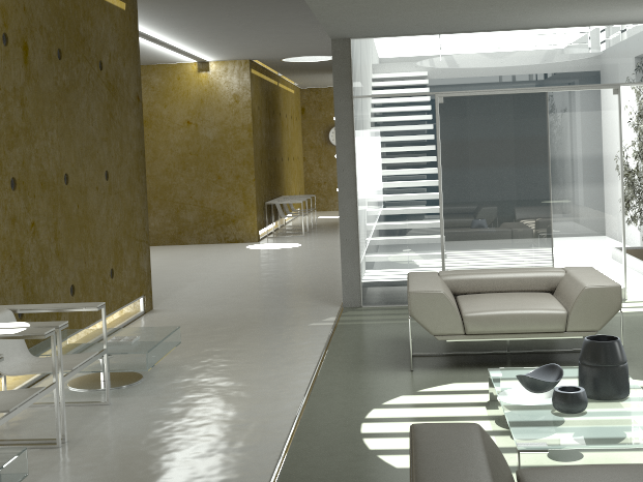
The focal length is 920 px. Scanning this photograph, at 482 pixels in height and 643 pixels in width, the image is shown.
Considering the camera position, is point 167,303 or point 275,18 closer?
point 167,303

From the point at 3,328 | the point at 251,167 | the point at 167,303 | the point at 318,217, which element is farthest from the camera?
the point at 318,217

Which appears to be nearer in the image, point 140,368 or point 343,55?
point 140,368

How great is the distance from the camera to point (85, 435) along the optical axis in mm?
5391

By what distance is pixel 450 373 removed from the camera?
21.1 ft

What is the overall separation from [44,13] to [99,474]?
382cm

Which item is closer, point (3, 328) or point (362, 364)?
point (3, 328)

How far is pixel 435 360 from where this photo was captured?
22.5 feet

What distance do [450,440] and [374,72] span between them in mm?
6351

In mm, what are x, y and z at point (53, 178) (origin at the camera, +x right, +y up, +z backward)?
(-2073, 486, -7102)

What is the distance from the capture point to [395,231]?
920 centimetres

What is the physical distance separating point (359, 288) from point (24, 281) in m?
3.72

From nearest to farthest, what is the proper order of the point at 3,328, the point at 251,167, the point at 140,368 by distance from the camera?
the point at 3,328
the point at 140,368
the point at 251,167

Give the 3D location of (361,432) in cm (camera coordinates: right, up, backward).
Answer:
(23, -107, -520)

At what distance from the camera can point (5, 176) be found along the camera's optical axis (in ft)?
20.5

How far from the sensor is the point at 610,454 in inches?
183

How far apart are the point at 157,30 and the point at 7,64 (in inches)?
238

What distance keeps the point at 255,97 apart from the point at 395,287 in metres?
8.39

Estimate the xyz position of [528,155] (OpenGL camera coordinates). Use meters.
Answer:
(2.03, 0.84, -8.97)

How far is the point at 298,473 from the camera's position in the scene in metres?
4.61

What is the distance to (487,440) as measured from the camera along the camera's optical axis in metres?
3.25

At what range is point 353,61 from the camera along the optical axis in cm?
907

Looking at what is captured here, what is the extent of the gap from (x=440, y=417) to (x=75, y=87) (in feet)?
13.8
